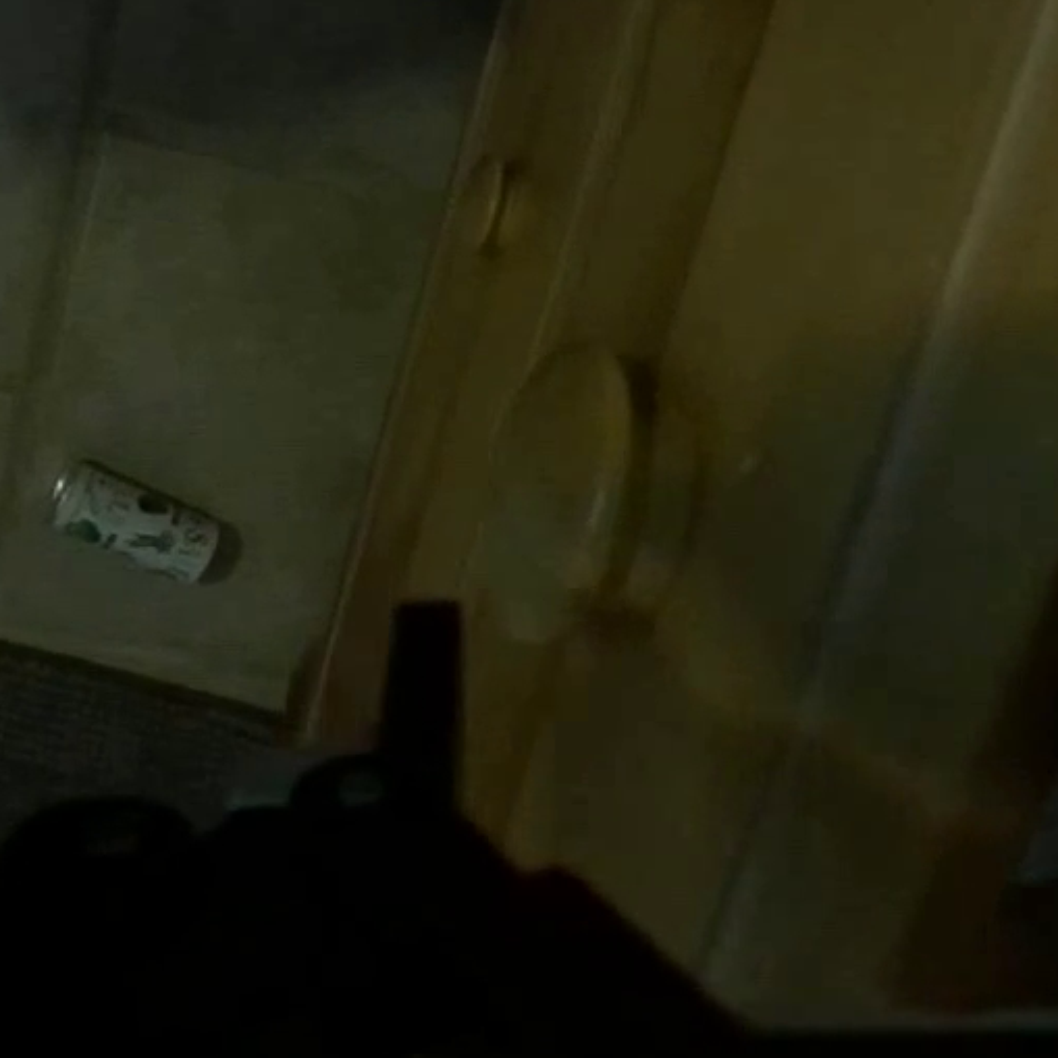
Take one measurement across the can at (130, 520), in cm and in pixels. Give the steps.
True span ≈ 12.3 cm
Endpoints: (52, 486), (235, 567)
Apparent span = √((235 − 52)² + (567 − 486)²) = 200 px
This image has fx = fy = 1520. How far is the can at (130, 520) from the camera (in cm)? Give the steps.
Depth = focal length × true span / apparent span = 1520 × 12.3 / 200 = 93.5 cm
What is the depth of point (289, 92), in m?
0.87
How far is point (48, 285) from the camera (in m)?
0.87
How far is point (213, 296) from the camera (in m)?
0.90
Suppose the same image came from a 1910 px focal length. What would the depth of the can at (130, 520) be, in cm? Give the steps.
Depth = focal length × true span / apparent span = 1910 × 12.3 / 200 = 117.5 cm
